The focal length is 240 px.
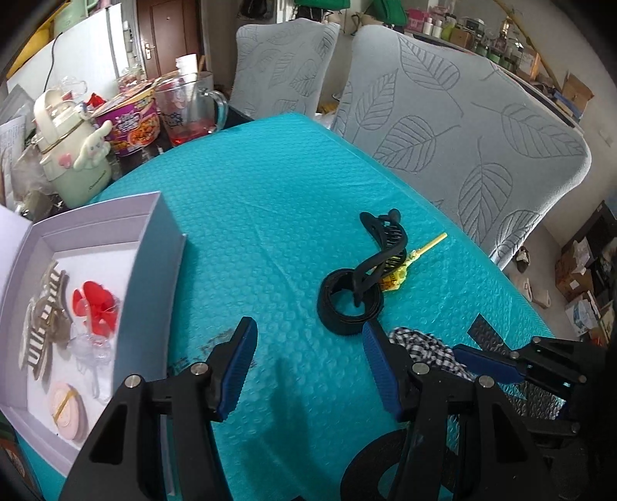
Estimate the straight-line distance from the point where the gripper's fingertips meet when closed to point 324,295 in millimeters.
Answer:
24

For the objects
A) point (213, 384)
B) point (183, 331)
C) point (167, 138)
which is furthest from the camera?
point (167, 138)

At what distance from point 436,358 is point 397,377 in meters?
0.075

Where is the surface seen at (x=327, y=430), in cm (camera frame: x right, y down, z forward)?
(1.3, 10.8, 12.2)

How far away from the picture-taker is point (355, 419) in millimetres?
126

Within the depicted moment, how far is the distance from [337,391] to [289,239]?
0.411 feet

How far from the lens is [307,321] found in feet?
0.535

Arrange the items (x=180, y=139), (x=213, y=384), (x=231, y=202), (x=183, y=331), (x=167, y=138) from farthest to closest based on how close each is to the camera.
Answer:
(x=167, y=138) > (x=180, y=139) > (x=231, y=202) > (x=183, y=331) > (x=213, y=384)

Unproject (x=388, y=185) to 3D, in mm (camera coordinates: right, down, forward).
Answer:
(89, -82, 239)

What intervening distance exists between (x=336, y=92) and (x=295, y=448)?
208.2cm

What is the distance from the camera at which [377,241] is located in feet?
0.643

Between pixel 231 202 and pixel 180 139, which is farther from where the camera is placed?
pixel 180 139

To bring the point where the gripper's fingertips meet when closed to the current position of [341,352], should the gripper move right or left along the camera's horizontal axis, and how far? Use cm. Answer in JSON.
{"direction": "right", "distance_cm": 2.4}

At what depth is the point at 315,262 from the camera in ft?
0.620

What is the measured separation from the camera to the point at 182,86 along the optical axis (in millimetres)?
205

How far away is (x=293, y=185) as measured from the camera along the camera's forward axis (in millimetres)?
234

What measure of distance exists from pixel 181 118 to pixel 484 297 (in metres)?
0.407

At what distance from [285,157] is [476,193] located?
0.287 meters

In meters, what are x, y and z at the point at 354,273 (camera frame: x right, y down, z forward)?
(0.028, 0.007, 0.138)

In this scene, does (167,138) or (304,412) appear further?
(167,138)

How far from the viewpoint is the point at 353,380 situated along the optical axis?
0.141m

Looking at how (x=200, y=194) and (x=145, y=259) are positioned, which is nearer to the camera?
(x=145, y=259)

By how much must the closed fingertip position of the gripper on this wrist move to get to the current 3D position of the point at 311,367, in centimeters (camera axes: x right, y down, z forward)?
(0.3, 3.6, 1.4)

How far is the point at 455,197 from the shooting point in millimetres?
309

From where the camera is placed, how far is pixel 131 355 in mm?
99

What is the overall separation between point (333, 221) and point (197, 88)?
0.248 metres

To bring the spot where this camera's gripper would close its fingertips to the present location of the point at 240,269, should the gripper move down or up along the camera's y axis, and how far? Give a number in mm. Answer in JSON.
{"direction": "up", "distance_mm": 28}
